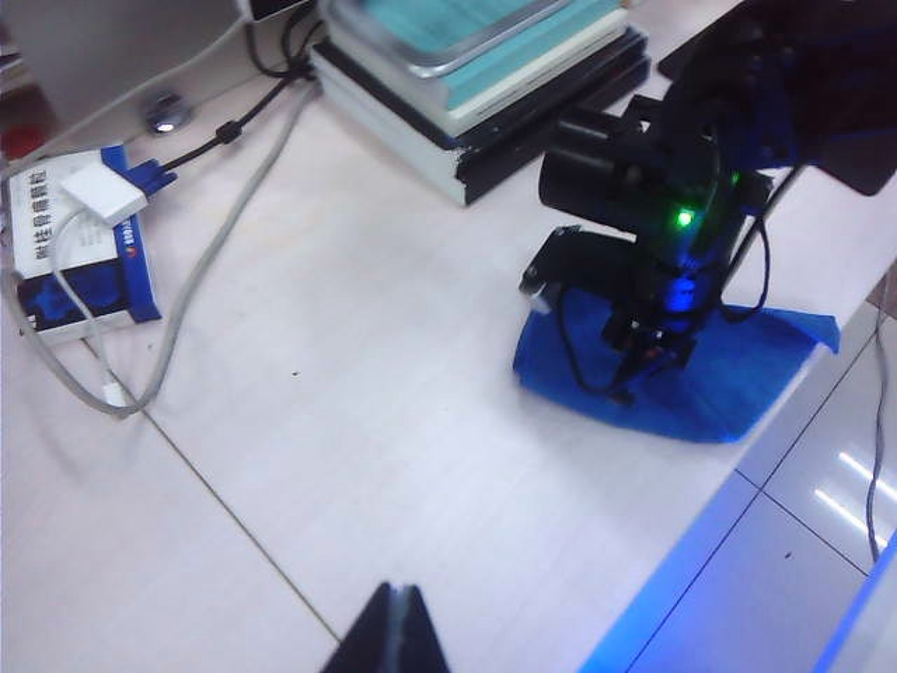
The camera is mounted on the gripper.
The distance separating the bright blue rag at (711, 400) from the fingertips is 445 millimeters.
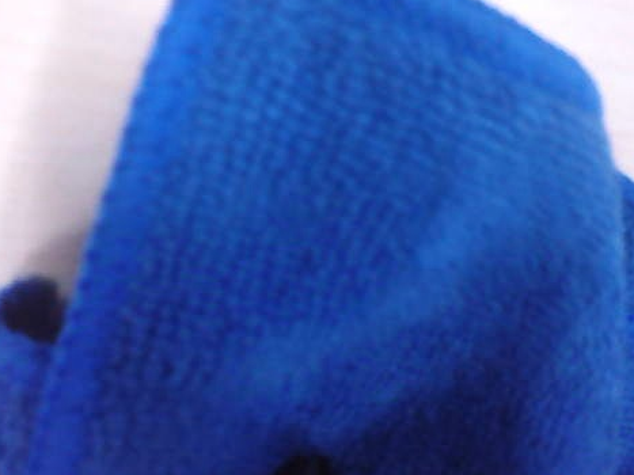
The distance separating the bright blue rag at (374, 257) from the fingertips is 35 millimeters.
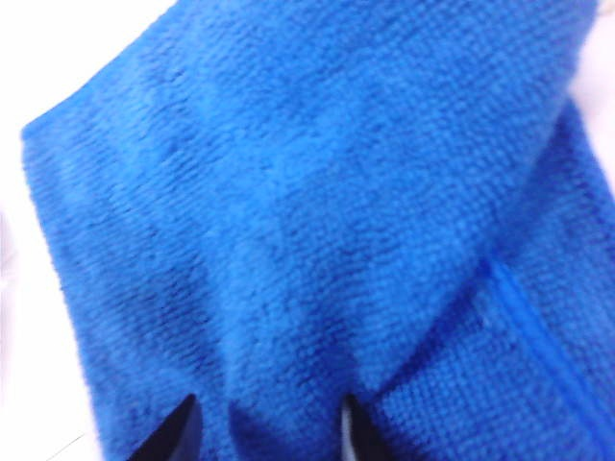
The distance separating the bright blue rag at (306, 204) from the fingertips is 43 millimeters.
